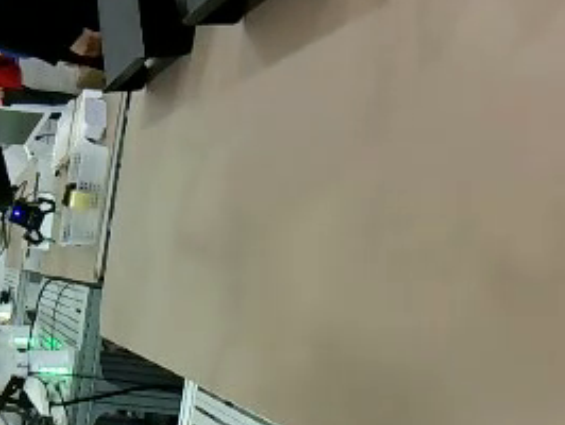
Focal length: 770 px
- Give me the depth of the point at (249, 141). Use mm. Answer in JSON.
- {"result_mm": 728}
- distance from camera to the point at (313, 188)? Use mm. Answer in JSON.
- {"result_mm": 595}
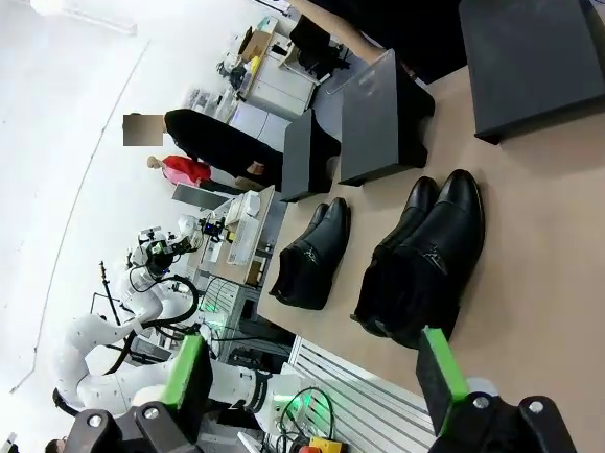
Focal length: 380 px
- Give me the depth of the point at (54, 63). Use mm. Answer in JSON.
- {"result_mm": 4223}
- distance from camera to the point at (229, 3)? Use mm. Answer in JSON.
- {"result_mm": 4988}
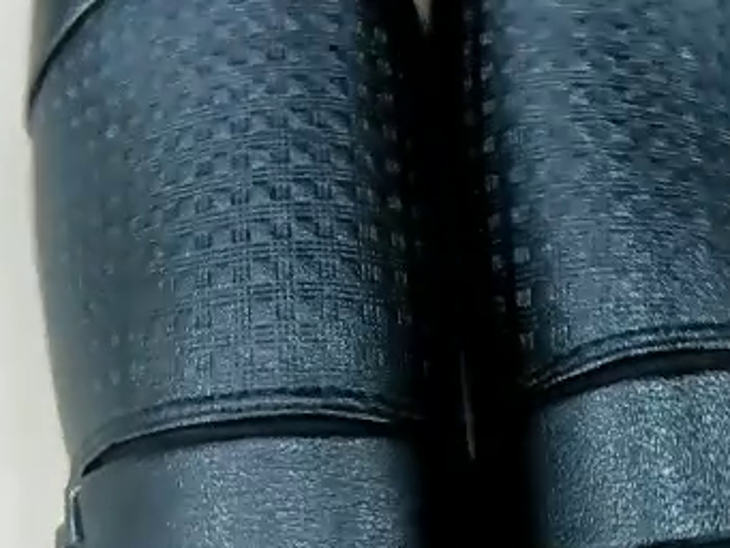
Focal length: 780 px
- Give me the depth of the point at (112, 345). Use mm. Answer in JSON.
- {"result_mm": 116}
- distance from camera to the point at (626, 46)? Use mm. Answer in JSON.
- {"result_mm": 116}
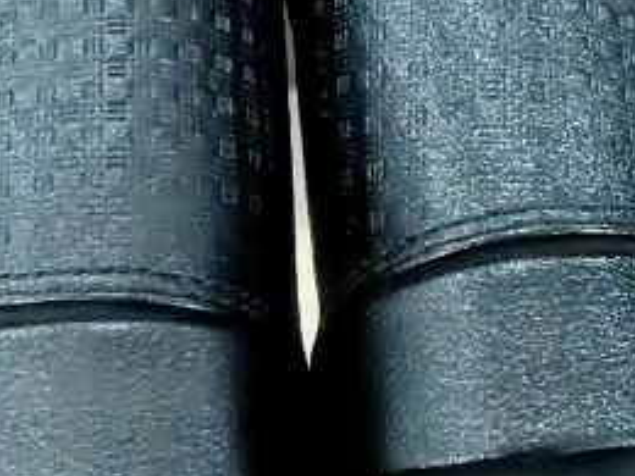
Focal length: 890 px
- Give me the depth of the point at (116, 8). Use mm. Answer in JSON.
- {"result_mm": 104}
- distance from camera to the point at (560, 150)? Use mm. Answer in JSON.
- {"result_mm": 103}
